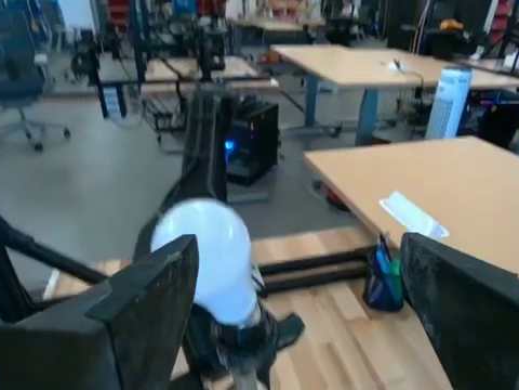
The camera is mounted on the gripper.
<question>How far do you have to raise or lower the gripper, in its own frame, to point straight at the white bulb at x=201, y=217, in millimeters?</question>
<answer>27 millimetres down</answer>
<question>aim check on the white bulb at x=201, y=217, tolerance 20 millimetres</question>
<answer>No</answer>
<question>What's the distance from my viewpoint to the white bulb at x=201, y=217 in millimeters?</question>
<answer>Approx. 203 millimetres</answer>
